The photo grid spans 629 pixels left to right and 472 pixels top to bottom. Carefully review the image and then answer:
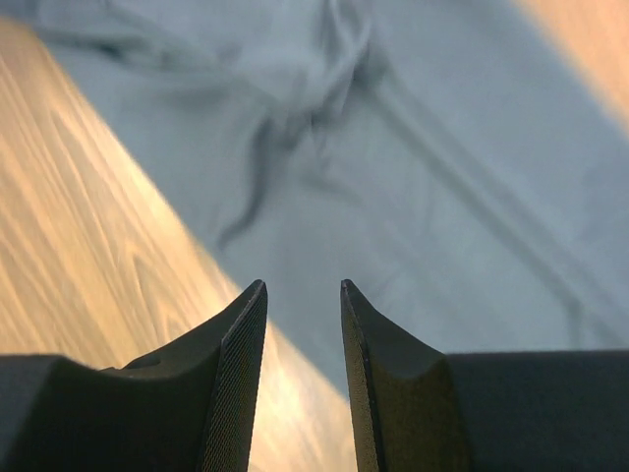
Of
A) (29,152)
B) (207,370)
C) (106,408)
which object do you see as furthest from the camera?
(29,152)

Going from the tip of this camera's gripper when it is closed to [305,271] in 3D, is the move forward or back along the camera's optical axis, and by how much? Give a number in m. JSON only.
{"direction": "forward", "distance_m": 0.092}

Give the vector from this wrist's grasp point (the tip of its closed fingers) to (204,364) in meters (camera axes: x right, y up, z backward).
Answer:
(-0.015, -0.004, 0.076)

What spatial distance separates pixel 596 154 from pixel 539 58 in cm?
6.8

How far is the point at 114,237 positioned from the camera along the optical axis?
0.792ft

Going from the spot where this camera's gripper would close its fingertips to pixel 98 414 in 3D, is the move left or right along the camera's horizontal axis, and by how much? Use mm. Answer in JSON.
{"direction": "left", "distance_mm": 18}

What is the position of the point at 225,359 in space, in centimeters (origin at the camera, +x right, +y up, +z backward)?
(-2.0, -2.6, -8.3)

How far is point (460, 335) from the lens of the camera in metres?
0.25

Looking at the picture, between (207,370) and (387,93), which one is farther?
(387,93)

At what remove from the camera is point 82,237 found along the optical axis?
24.1 cm

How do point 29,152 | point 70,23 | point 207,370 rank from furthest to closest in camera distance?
point 29,152, point 70,23, point 207,370

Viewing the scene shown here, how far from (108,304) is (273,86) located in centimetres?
17.2

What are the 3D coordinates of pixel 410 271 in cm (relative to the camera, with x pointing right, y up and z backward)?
(5.9, -2.1, -24.3)

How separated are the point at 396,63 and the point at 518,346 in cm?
19.4

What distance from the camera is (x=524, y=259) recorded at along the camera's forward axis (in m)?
0.24

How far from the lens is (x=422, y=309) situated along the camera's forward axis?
24.6 centimetres

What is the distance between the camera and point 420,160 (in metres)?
0.23

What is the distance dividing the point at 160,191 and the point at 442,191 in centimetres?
17.3

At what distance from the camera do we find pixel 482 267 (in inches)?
9.60

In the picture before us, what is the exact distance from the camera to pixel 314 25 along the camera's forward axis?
215 millimetres

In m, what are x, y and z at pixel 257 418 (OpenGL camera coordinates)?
(-0.040, -0.121, -0.257)

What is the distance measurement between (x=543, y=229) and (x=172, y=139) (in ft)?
0.77

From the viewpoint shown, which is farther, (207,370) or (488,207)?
(488,207)

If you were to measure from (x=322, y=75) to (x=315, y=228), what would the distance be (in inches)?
3.46

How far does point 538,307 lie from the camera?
0.25 meters

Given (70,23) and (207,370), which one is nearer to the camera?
(207,370)

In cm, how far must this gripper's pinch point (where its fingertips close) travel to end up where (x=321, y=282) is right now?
9.4
